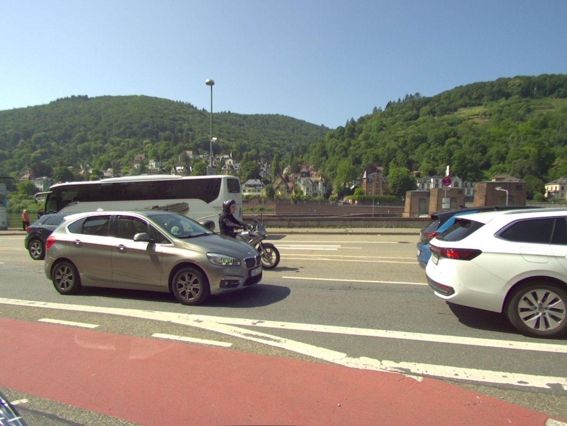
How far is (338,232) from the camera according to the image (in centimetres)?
2145

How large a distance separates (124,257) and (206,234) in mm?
1467

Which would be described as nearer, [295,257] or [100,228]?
[100,228]

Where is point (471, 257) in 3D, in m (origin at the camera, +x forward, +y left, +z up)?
(4.44, -2.29, -0.53)

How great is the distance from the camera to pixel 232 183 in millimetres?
20804

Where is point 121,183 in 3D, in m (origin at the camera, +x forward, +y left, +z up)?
(20.88, 9.79, 1.72)

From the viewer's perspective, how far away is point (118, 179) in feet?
68.3

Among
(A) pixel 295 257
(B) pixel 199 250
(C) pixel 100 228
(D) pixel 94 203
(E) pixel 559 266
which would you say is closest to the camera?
(E) pixel 559 266

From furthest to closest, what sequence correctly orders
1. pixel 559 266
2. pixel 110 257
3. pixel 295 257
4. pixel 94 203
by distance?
pixel 94 203, pixel 295 257, pixel 110 257, pixel 559 266

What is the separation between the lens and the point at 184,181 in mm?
19992

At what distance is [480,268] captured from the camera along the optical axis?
14.3 feet

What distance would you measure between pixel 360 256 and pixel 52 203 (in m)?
20.2

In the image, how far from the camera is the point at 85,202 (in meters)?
21.3

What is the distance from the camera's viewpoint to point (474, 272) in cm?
438

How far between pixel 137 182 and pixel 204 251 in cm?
1690

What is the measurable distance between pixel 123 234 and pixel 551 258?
6588 mm

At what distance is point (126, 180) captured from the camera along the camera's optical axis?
68.1 feet

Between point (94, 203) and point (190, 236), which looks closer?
point (190, 236)

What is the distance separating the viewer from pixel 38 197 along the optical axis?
22.0m

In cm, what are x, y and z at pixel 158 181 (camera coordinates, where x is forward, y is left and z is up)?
(2028, 729, 175)

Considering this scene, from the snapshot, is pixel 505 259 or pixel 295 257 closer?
pixel 505 259

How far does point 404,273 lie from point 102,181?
19.2 meters

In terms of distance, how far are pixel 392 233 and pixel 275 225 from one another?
7804mm
